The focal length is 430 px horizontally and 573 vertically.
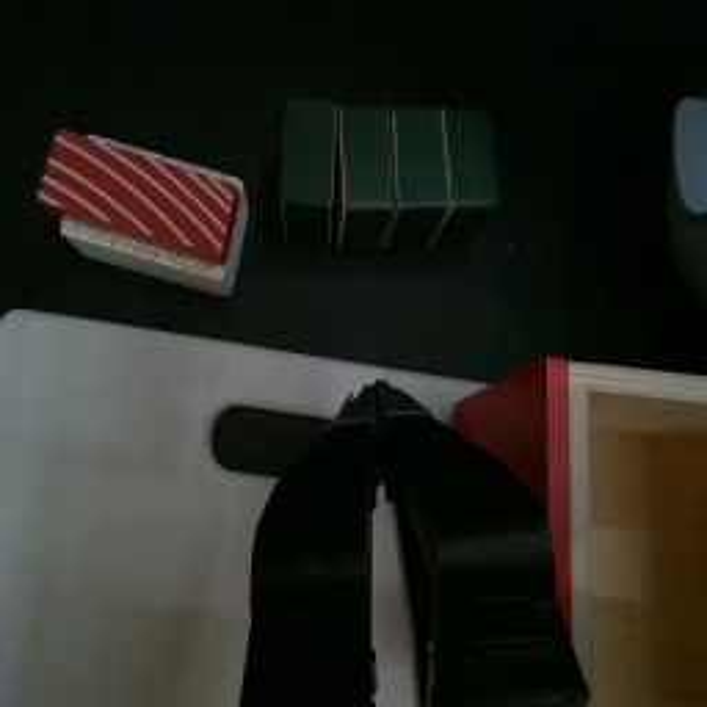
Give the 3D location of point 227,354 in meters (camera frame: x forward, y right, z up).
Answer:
(0.209, -0.059, 0.000)

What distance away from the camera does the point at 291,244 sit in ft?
0.72

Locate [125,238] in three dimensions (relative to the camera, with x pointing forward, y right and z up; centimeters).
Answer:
(19.4, -10.2, 3.9)

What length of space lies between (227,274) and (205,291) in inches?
0.80

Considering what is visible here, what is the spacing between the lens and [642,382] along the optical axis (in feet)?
0.41

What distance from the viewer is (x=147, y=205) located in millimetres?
186

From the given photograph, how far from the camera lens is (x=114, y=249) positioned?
0.644ft

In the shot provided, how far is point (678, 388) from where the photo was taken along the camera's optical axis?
0.415ft

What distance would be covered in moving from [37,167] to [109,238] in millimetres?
66

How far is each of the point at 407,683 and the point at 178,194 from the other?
0.19 metres

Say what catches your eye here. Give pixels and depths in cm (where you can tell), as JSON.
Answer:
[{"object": "dark green sushi roll", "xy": [385, 175]}, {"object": "red-striped toy", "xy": [147, 208], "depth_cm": 18.6}]

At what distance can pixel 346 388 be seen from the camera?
210mm

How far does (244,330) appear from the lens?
0.21 metres

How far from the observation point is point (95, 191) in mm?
186
